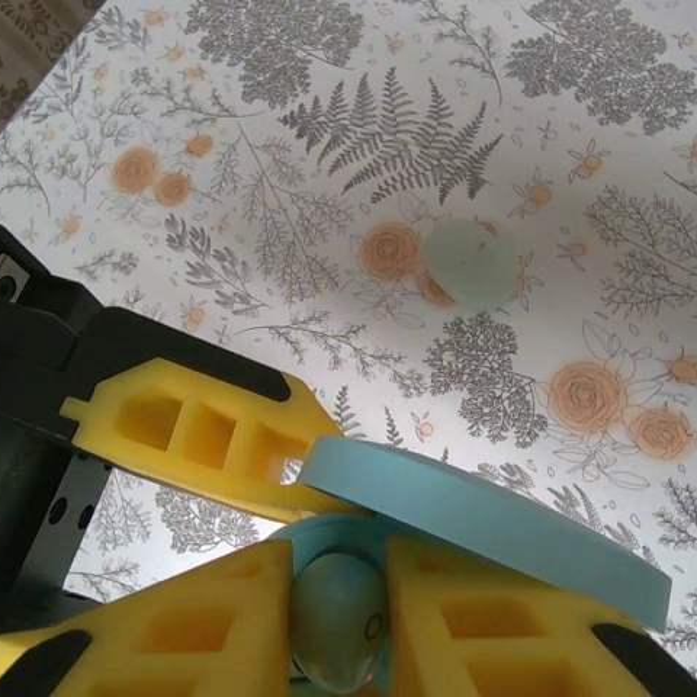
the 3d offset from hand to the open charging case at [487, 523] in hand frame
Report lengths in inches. 0.8in to the right, 0.8in up, 0.5in back
